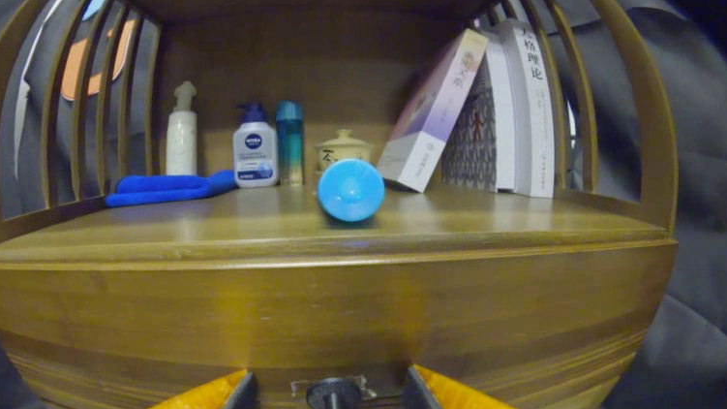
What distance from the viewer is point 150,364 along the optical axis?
4.24 inches

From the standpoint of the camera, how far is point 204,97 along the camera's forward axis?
0.416 m

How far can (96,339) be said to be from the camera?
0.101m

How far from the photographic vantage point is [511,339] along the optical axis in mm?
134

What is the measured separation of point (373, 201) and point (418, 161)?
172 mm

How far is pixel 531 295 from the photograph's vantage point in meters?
0.131

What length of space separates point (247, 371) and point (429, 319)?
0.088 metres

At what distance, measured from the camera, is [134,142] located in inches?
13.65

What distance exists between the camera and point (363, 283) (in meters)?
0.117

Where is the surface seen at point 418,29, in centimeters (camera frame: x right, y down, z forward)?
(10.4, -35.5, 45.3)

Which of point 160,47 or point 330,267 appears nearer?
point 330,267

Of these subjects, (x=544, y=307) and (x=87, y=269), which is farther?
(x=544, y=307)

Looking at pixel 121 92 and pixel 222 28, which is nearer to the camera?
pixel 121 92

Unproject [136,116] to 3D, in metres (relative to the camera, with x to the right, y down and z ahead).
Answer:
(-0.320, -0.165, 0.347)

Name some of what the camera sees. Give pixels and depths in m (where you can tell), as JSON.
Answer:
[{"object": "flat wooden countertop", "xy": [498, 224]}, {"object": "drawer", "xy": [323, 325], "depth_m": 0.117}, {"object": "blue pump", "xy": [255, 148], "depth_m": 0.400}]

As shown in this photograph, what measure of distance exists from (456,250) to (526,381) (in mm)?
120

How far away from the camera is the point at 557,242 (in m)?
0.133

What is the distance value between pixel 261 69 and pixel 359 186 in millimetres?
393
